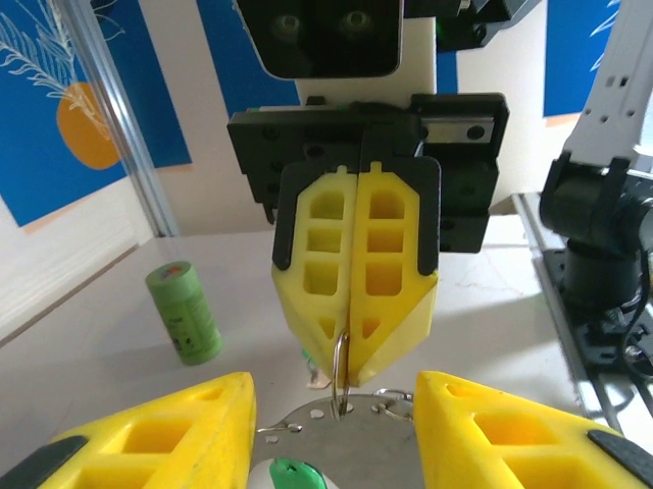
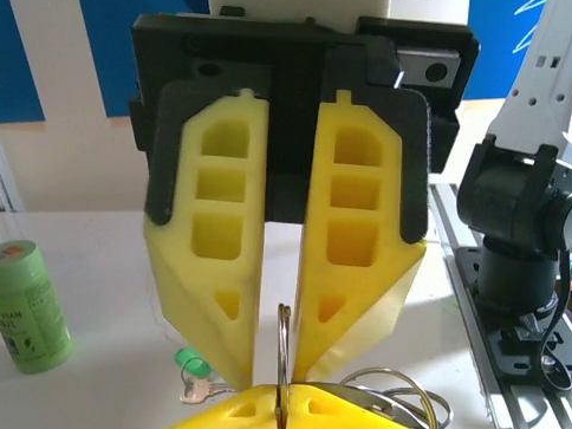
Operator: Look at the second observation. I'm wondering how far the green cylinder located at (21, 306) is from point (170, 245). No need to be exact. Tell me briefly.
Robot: 0.34 metres or so.
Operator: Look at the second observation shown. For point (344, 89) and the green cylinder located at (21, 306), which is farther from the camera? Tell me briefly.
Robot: It's the green cylinder located at (21, 306).
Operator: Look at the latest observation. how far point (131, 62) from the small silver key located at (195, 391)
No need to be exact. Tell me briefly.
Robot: Just about 0.53 metres.
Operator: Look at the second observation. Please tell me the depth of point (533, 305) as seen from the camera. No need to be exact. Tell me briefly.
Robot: Close to 0.39 metres.
